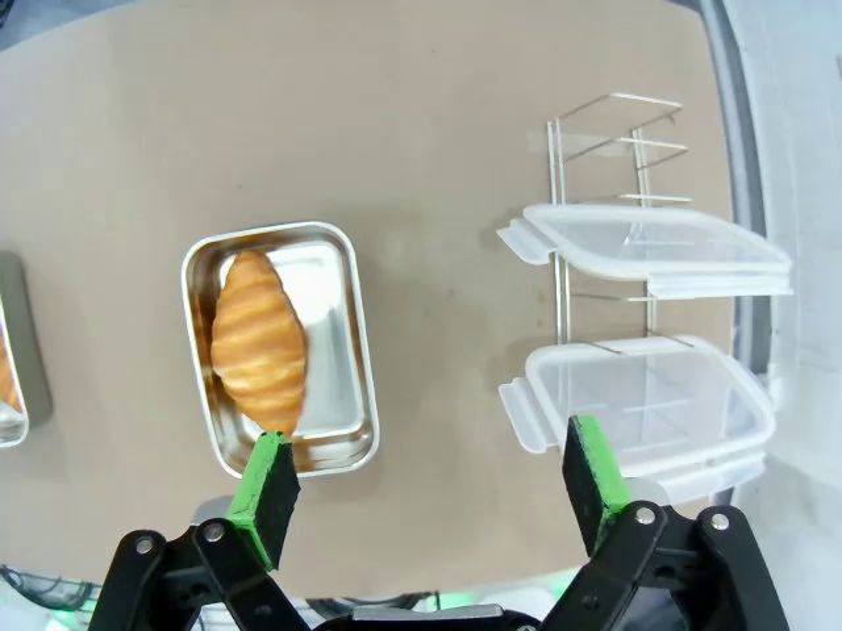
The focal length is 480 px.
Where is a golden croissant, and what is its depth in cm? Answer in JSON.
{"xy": [258, 347], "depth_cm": 33.2}
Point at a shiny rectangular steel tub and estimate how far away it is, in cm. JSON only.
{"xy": [311, 253], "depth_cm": 37.5}
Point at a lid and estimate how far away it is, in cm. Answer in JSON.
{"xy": [688, 253], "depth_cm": 26.8}
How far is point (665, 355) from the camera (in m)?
0.38
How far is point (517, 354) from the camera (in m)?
0.41
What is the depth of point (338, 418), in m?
0.40
